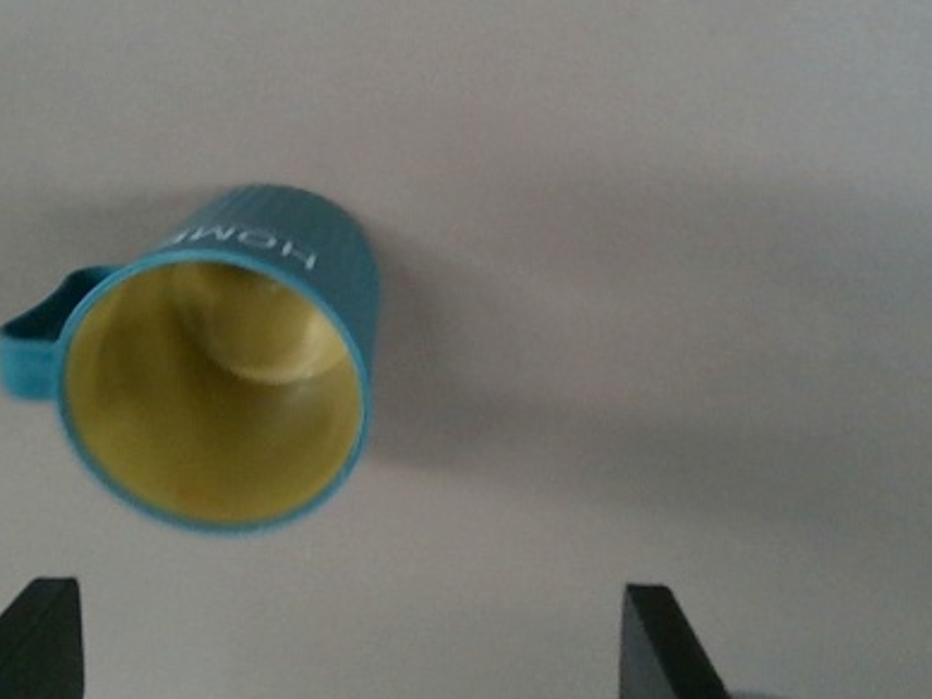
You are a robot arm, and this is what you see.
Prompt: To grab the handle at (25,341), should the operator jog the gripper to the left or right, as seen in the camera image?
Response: left

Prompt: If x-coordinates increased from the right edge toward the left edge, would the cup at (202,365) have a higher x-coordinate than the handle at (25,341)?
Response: no

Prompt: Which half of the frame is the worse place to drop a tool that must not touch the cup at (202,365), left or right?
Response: left

